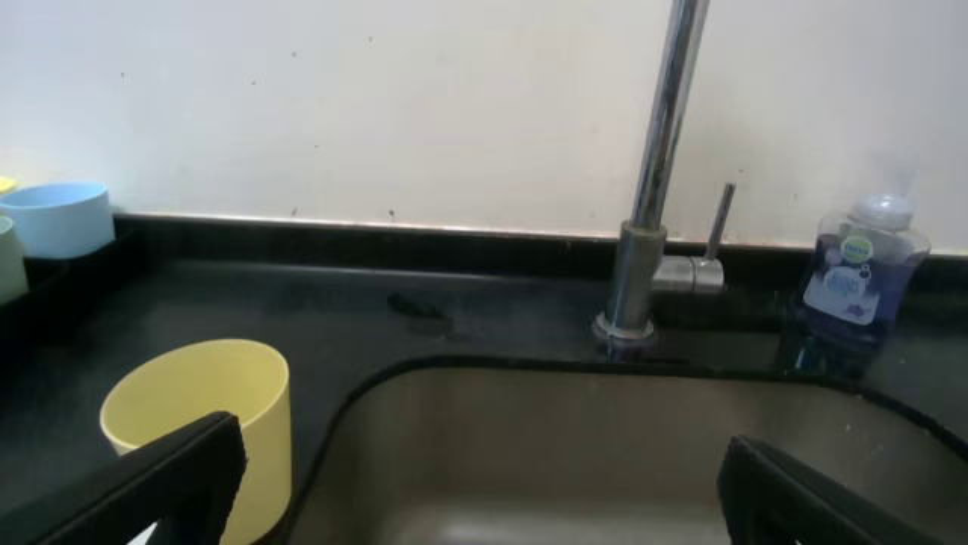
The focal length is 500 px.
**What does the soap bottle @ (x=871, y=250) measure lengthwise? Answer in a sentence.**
Physically, the soap bottle @ (x=871, y=250) is about 14.3 cm in length.

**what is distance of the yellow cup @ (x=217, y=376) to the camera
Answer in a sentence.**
The camera sees the yellow cup @ (x=217, y=376) at a depth of 26.6 cm.

